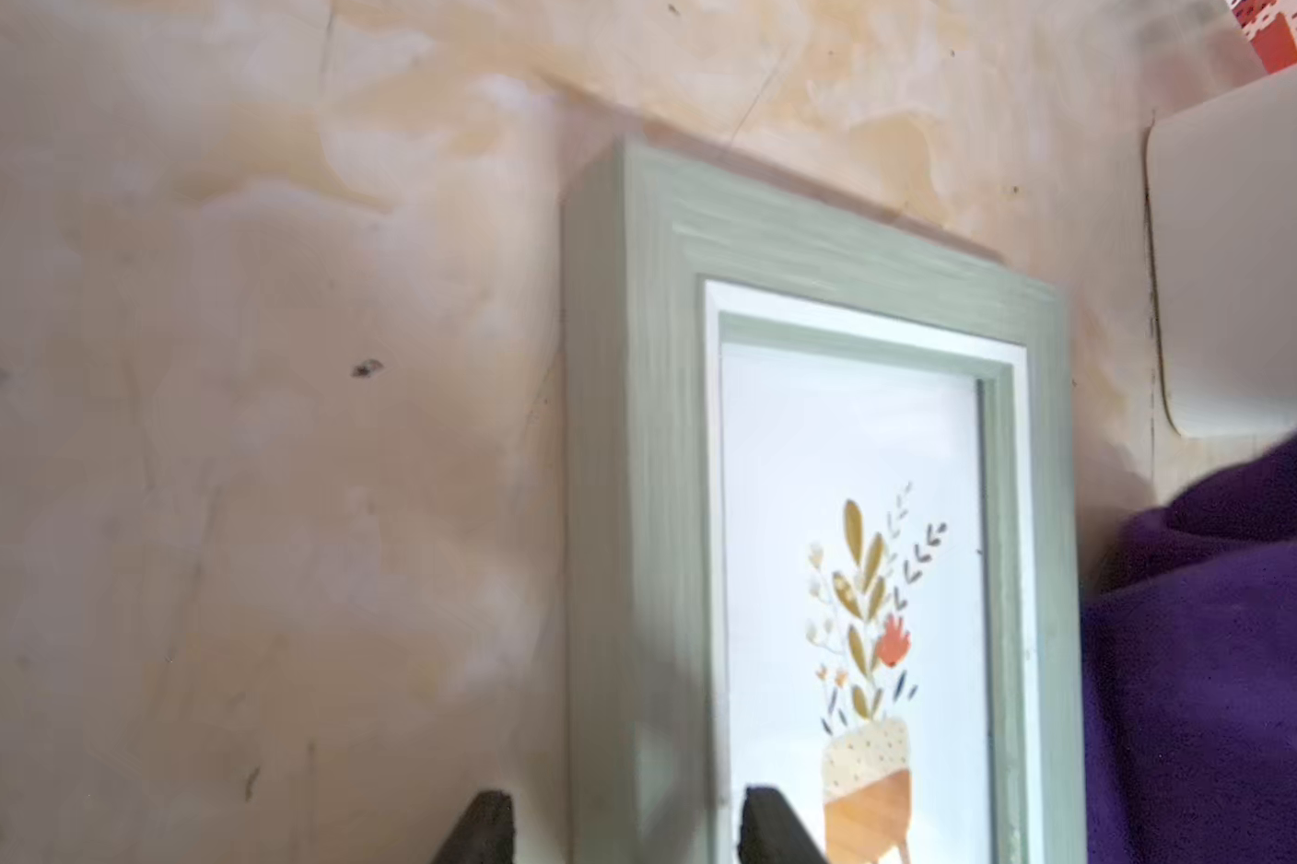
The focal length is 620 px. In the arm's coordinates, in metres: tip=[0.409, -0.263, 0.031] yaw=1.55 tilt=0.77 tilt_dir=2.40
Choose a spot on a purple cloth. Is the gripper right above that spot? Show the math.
Purple cloth: pixel (1291, 633)
Spot straight below the gripper: (618, 820)
Offset right in the image ≈ 0.173 m
Offset up in the image ≈ 0.017 m
Image right, in the arm's axes = (cos(yaw), sin(yaw)) = (cos(1.55), sin(1.55)) = (0.021, 1.000)
Image up, in the arm's axes = (-sin(yaw), cos(yaw)) = (-1.000, 0.021)
Move = offset right · image right + offset up · image up = 0.173 · (0.021, 1.000) + 0.017 · (-1.000, 0.021) = (-0.013, 0.173) m
Target = tip + move = (0.409, -0.263) + (-0.013, 0.173) = (0.396, -0.090) m
Distance to move = √((-0.013)² + 0.173²) = 0.173 m
Lined up (within 0.02 m)? 0.173 ≥ 0.02, so no
